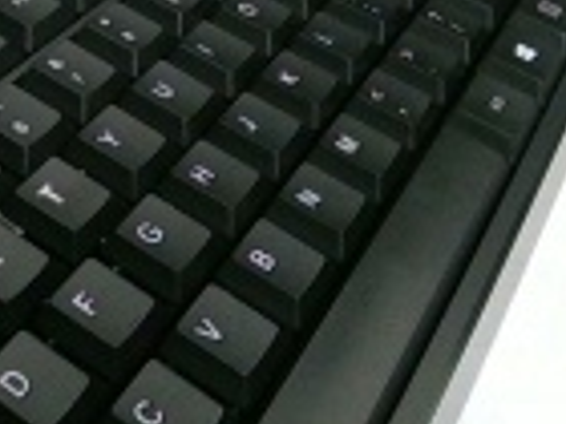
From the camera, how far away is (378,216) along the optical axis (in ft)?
0.611

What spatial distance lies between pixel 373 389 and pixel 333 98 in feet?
0.234

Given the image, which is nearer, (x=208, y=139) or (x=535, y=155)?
(x=208, y=139)

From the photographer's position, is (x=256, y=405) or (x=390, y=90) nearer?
(x=256, y=405)

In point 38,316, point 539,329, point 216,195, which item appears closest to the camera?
point 38,316

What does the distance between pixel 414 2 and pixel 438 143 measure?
0.177 feet

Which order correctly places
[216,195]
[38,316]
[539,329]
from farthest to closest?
[539,329], [216,195], [38,316]

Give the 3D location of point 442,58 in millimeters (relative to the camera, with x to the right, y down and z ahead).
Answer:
(36, -37, 217)

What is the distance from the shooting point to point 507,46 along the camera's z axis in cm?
22.9

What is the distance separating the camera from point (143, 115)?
0.181 m

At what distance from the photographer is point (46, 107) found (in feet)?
0.556

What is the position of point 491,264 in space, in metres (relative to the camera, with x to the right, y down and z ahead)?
(0.039, 0.010, 0.186)

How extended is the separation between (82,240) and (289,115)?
0.056 m

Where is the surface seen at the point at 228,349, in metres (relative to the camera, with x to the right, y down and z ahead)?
(-0.010, 0.023, 0.149)

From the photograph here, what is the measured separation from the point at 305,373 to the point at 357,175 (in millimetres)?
50

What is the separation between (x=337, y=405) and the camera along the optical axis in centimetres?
15.0

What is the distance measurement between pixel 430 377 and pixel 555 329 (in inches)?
1.72

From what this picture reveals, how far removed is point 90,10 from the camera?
20.0 centimetres

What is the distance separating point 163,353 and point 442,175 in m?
0.075

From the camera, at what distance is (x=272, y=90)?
19.5 cm

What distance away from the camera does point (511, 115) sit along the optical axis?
21.1 centimetres

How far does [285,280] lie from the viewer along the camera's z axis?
6.36 inches
